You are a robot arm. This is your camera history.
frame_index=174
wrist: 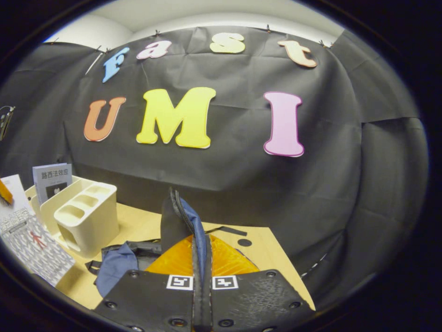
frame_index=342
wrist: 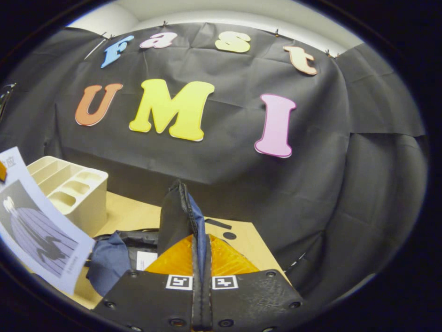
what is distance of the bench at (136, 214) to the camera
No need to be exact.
around 51 cm
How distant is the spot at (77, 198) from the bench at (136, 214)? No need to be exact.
around 32 cm
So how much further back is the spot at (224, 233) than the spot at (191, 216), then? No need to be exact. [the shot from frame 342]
around 41 cm
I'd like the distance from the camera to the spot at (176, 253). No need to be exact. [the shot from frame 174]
around 9 cm
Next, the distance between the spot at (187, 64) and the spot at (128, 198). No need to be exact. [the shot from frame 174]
around 83 cm
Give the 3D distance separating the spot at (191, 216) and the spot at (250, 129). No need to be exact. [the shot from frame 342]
around 52 cm
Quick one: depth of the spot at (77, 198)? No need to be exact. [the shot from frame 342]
around 23 cm
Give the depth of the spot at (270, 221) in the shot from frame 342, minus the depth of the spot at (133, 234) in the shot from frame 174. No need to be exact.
22 cm
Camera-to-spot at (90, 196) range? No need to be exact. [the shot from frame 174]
around 32 cm
